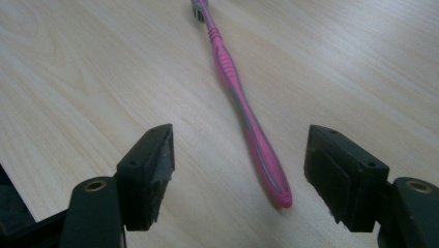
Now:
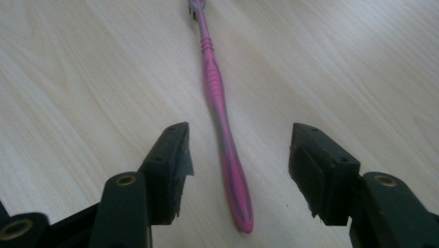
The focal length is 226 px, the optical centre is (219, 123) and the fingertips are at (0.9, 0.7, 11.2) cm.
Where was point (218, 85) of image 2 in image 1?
[231, 67]
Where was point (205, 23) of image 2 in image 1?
[210, 17]
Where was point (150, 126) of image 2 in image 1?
[168, 115]
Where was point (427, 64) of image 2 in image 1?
out of view
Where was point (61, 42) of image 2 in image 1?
[80, 55]
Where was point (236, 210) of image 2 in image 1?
[270, 183]
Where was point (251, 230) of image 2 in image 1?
[290, 203]
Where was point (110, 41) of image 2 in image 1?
[124, 48]
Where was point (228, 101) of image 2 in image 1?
[243, 84]
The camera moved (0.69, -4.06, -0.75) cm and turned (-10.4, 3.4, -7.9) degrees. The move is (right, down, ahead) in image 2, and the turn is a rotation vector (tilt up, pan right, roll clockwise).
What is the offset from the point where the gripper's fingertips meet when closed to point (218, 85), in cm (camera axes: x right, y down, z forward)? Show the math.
In image 1: (231, 67)
Lens distortion: small
Without the rotation = (231, 67) rotated by (10.4, -3.4, 7.9) degrees = (229, 23)
Disparity in y = 23 - 85 = -62 px
Pixels from centre = 23 - 123 = -100 px
Depth = (focal length * move down - pixels from centre * move ahead) / disparity = (226 * (-4.06) - (-100) * (-0.75)) / (-62) = (-917.56 - 75) / (-62) = -992.56 / (-62) = 16.0 cm
Right of the camera = (x - centre x) * depth / focal length = (218 - 219) * 16.0 / 226 = -0.1 cm
Down from the camera = (y - centre y) * depth / focal length = (85 - 123) * 16.0 / 226 = -2.7 cm
Offset = (right, down, depth) - fingertips = (-0.1, -2.7, 16.0) - (0.9, 0.7, 11.2) = (-1.0, -3.4, 4.8) cm
Between the fingers? no
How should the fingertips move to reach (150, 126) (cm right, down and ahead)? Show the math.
In image 1: (168, 115)
Lens distortion: small
Without the rotation = (168, 115) rotated by (10.4, -3.4, 7.9) degrees = (157, 65)
Disparity in y = 65 - 126 = -61 px
Pixels from centre = 65 - 123 = -58 px
Depth = (focal length * move down - pixels from centre * move ahead) / disparity = (226 * (-4.06) - (-58) * (-0.75)) / (-61) = (-917.56 - 43.5) / (-61) = -961.06 / (-61) = 15.8 cm
Right of the camera = (x - centre x) * depth / focal length = (150 - 219) * 15.8 / 226 = -4.8 cm
Down from the camera = (y - centre y) * depth / focal length = (126 - 123) * 15.8 / 226 = 0.2 cm
Offset = (right, down, depth) - fingertips = (-4.8, 0.2, 15.8) - (0.9, 0.7, 11.2) = (-5.7, -0.5, 4.6) cm
Between the fingers? no
